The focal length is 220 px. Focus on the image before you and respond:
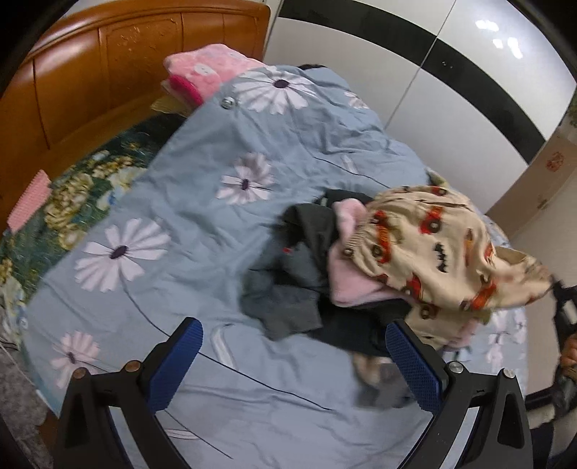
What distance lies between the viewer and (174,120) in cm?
69.7

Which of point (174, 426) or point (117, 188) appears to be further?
point (117, 188)

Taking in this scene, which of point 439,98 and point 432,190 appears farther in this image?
point 439,98

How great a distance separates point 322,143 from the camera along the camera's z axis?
0.562m

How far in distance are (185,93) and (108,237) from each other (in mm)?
398

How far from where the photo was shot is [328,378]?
37.4 centimetres

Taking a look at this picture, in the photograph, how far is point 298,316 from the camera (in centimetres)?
37.8

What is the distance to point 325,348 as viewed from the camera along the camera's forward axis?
398 millimetres

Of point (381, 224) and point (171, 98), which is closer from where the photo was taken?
point (381, 224)

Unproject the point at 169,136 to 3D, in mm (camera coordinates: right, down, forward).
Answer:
(-446, -433, 645)

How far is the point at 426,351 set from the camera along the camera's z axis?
0.080m

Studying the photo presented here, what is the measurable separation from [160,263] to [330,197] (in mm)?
407

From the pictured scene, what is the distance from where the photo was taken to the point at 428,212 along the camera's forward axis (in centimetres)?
31.6

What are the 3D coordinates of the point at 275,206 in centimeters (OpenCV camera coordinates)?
(-3.7, -10.8, 49.7)

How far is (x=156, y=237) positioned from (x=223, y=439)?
1.403ft

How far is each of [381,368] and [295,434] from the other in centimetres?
20.1

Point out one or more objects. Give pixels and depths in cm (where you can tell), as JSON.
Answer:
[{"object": "pink garment", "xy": [348, 285], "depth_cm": 34.5}, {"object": "blue quilt", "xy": [202, 202], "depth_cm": 46.8}, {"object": "black band", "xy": [412, 45]}]

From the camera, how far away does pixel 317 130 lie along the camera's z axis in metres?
0.533
